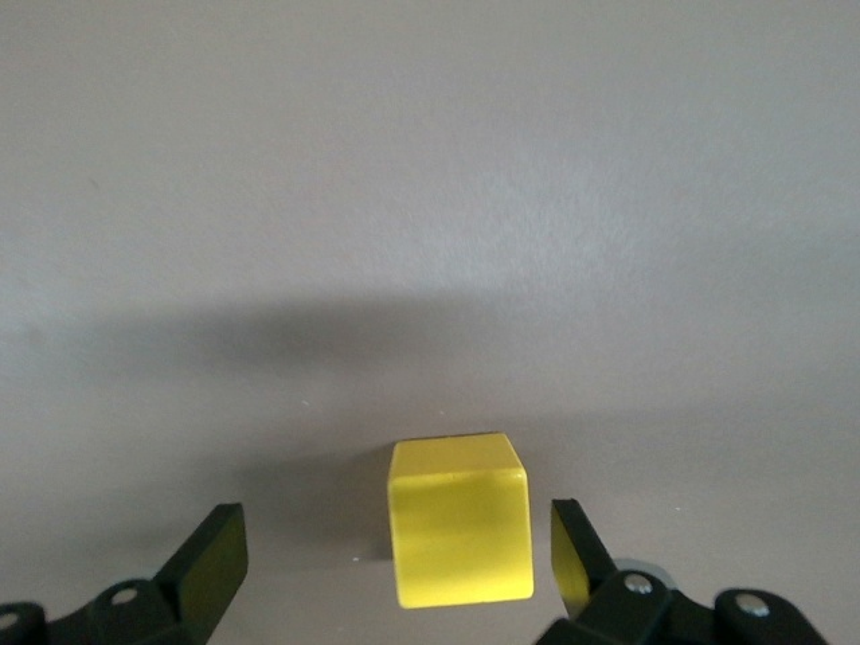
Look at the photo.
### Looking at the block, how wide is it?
Roughly 4.9 centimetres.

